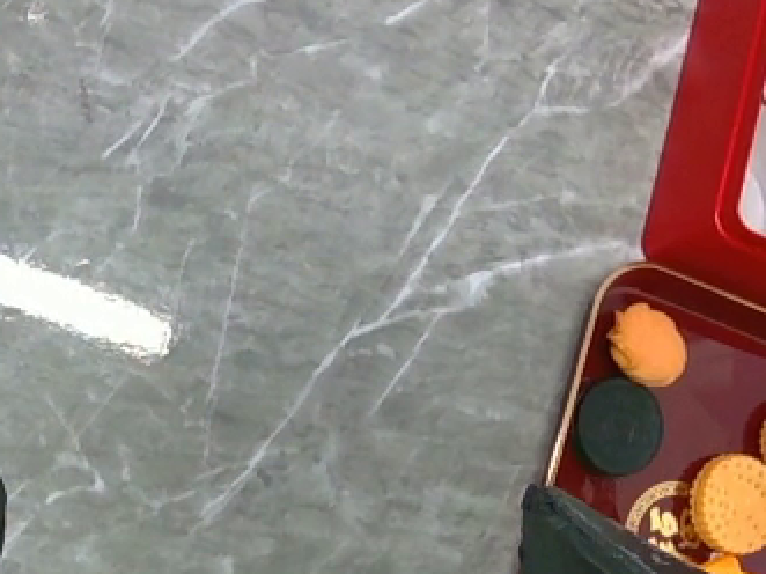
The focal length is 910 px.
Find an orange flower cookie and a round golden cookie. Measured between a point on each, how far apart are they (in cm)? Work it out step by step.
Orange flower cookie: at (651, 352), depth ~ 41.6 cm
Round golden cookie: at (732, 496), depth ~ 42.9 cm
Difference across the image ~ 8.1 cm
Depth difference = 42.9 - 41.6 = 1.3 cm
Straight-line distance = sqrt(difference across the image**2 + depth difference**2) = sqrt(8.1**2 + 1.3**2) = 8.2 cm
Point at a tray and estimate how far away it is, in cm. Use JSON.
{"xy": [753, 357], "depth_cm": 45.2}
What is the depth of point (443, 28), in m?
0.431
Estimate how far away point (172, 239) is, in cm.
39.3
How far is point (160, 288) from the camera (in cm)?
39.0
